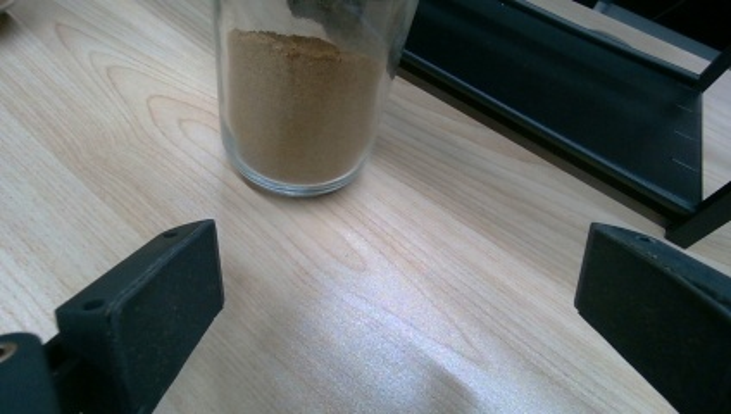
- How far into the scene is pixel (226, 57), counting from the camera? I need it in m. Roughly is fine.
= 0.08
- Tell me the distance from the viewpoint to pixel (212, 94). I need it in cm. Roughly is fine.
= 13
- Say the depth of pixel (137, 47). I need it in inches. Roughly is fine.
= 5
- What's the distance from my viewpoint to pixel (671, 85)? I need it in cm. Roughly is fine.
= 20
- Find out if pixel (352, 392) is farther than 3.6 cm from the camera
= yes
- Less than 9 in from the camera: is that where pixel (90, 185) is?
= yes
